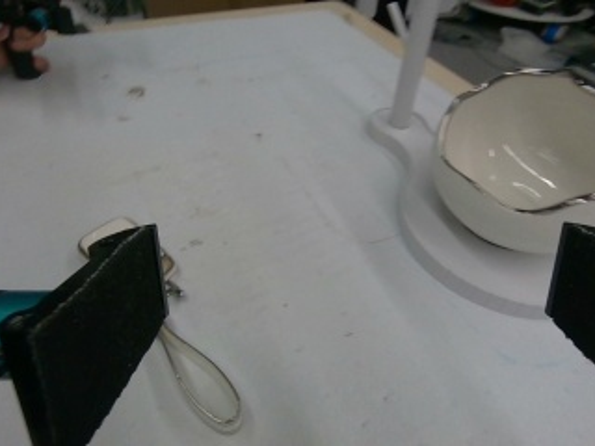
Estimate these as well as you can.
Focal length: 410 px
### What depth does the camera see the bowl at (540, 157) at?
0.304 m

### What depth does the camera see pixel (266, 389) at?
0.223 m

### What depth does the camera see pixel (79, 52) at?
0.505 m

